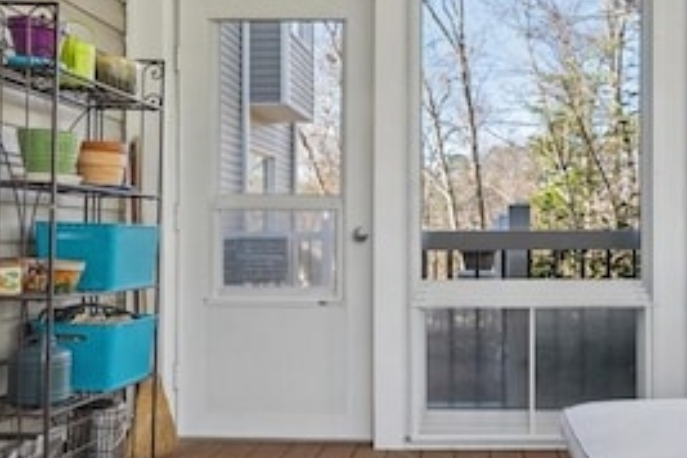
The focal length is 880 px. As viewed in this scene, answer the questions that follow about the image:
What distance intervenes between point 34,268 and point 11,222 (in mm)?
355

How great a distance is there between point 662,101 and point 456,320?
1278 millimetres

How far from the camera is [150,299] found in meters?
3.89

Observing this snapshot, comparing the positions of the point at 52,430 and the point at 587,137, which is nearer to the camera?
the point at 52,430

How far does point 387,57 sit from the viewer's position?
372cm

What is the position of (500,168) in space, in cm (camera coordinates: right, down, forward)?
(69, -26, 375)

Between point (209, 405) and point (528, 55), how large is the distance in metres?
2.10

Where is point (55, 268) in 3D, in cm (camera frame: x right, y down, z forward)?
(-86, 13, 283)

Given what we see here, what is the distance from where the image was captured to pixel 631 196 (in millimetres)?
3662

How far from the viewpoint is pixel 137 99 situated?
3384 mm

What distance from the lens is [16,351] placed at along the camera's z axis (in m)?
3.06

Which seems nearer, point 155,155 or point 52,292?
point 52,292

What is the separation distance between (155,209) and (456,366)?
1.47m

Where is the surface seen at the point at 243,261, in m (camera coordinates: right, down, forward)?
(-0.43, 0.15, 4.01)

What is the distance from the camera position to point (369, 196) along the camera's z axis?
3.90 metres

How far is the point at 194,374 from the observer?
4.04 meters

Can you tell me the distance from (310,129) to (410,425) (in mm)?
1374

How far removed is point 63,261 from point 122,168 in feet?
1.32

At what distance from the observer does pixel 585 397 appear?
3.68 meters

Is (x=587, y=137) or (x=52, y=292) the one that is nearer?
(x=52, y=292)

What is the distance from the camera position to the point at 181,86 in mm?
4052
